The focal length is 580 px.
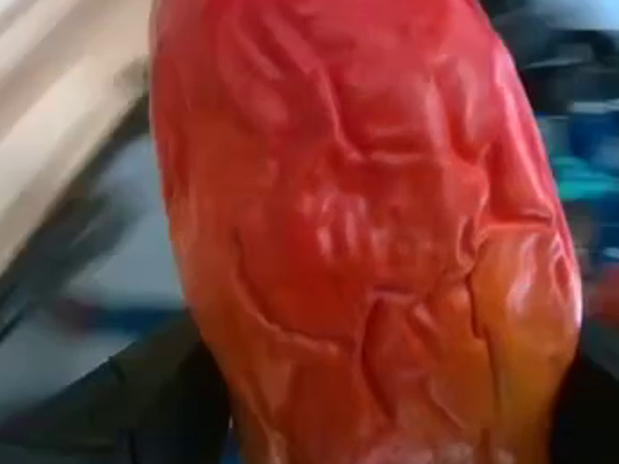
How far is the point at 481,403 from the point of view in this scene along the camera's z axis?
7.4 cm

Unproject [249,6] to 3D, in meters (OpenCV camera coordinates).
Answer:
(-0.007, -0.028, 0.071)

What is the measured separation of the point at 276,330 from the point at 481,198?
31 millimetres

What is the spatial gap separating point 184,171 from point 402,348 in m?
0.036

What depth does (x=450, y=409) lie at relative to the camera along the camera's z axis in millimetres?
74

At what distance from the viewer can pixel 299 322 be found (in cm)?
7.4

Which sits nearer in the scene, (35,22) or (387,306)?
(387,306)

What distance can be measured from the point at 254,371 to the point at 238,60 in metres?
0.040

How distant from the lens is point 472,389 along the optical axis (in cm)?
7.4

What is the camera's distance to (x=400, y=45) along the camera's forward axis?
7.1 centimetres

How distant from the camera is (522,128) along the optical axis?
0.074 m

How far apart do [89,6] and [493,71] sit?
16.74 inches

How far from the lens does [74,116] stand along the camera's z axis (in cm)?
41.9

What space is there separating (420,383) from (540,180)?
30mm

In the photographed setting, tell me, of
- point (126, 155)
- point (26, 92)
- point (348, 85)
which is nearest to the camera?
point (348, 85)

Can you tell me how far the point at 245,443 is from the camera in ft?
0.268

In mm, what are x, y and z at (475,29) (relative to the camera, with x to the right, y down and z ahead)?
(21, -26, 72)

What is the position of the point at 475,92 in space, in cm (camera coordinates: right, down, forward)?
(2.1, -1.7, 7.2)

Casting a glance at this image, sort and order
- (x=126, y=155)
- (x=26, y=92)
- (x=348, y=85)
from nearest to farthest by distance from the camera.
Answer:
(x=348, y=85)
(x=26, y=92)
(x=126, y=155)

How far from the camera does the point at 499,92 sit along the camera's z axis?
73mm

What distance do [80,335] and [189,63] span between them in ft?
1.313

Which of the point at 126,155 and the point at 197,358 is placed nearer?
the point at 197,358

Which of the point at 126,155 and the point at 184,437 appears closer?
the point at 184,437
